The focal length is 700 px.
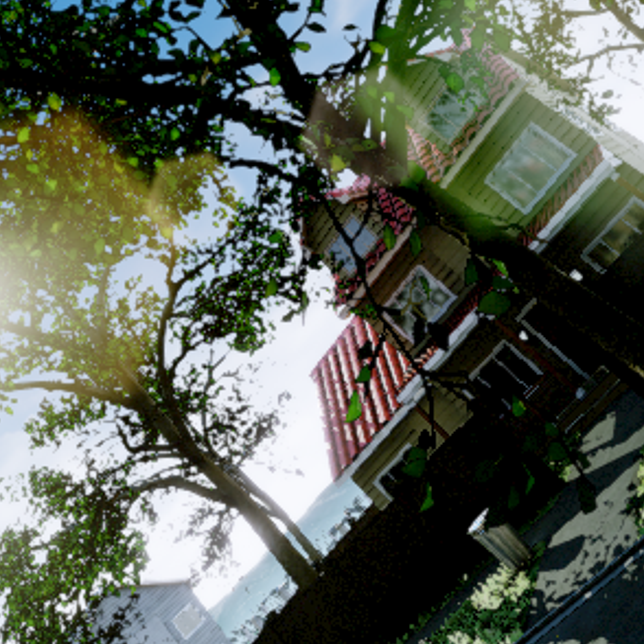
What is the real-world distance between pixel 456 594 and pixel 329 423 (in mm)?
9879

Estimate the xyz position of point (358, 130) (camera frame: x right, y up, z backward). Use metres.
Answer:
(0.56, 3.07, -10.65)

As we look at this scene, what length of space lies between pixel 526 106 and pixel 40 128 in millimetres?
14653

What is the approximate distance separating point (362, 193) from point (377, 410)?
6.76 meters

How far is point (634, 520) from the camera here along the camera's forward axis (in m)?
10.5

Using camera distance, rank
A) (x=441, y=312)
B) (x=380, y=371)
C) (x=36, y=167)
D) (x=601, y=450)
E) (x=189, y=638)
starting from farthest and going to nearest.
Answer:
(x=189, y=638)
(x=380, y=371)
(x=441, y=312)
(x=601, y=450)
(x=36, y=167)

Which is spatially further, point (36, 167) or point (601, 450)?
point (601, 450)

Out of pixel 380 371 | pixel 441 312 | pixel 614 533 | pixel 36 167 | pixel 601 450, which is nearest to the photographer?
pixel 36 167

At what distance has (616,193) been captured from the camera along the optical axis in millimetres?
17426

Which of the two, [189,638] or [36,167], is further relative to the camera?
[189,638]

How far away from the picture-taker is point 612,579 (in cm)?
987

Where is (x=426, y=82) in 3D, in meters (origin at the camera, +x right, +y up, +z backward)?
(2.87, 6.75, -18.68)

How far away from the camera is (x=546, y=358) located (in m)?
19.4

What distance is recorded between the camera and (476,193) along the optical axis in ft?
62.2

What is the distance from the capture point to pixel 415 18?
29.2ft

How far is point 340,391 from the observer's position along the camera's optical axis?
25344mm

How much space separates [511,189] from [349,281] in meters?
5.03

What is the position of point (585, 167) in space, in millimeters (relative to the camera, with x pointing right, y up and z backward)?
(6107, 3761, -16422)

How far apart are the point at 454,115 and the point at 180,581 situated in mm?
39202

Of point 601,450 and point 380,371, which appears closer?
point 601,450

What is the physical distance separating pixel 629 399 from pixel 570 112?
853 centimetres

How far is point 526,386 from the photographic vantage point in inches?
784

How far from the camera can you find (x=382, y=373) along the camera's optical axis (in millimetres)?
23438
